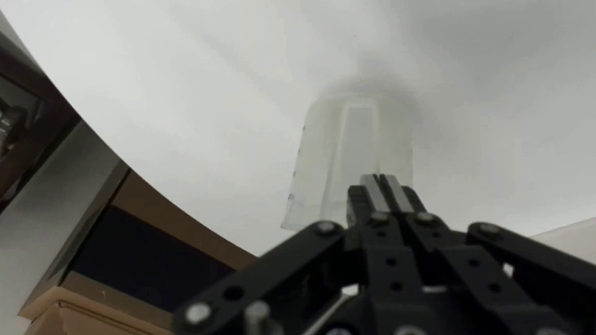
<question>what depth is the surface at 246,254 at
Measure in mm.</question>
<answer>Approximately 982 millimeters.</answer>
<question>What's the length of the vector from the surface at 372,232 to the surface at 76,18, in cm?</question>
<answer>Roughly 24.3 centimeters in a straight line.</answer>
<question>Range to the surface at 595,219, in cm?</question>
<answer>It's roughly 31.8 centimeters from the lens.</answer>
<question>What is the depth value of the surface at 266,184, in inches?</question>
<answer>The surface at 266,184 sits about 14.6 inches away.</answer>
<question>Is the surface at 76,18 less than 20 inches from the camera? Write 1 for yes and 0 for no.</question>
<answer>1</answer>
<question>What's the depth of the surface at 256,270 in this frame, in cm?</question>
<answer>Roughly 10.2 centimeters.</answer>
